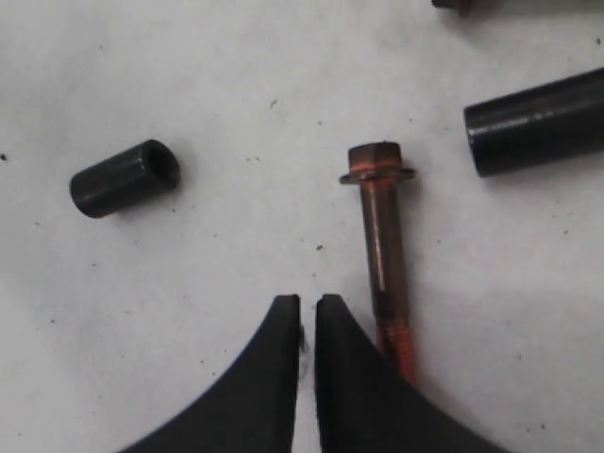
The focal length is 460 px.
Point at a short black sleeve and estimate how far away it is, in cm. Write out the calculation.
Location: (125, 178)
Opposite edges: (74, 203), (176, 158)
Size in the image = √((176 - 74)² + (203 - 158)²) = 111 px
True size ≈ 3.8 cm
Distance = focal length · true size / size in the image = 460 · 3.8 / 111 = 15.7 cm
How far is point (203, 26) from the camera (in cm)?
16.0
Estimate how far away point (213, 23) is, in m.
0.159
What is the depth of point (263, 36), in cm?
15.0
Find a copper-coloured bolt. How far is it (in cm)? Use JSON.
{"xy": [382, 245], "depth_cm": 12.3}
